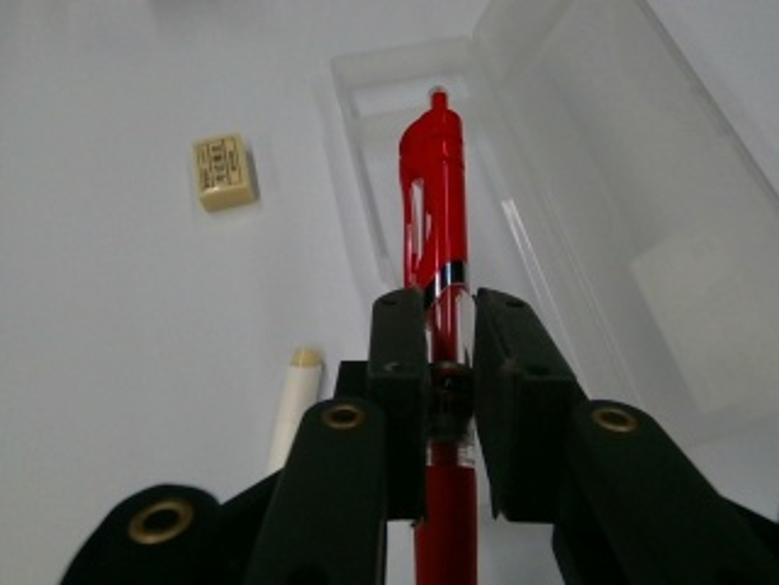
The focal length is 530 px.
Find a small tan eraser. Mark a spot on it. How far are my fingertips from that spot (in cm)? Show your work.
Where the fingertips would meet: at (435, 323), depth ~ 11.2 cm
Small tan eraser: at (220, 154), depth ~ 24.0 cm
Forward = object depth - fingertip depth = 24.0 - 11.2 = 12.8 cm
Right of the fingertips ~ -8.7 cm
Down from the fingertips ~ -6.9 cm
Total distance = sqrt(forward**2 + right**2 + down**2) = sqrt(12.8**2 + (-8.7)**2 + (-6.9)**2) = 16.9 cm
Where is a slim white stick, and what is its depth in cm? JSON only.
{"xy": [298, 386], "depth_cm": 19.3}
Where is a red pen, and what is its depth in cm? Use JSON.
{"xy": [432, 169], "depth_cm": 10.5}
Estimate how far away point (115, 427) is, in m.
0.198
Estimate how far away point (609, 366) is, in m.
0.206
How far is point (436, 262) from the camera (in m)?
0.099
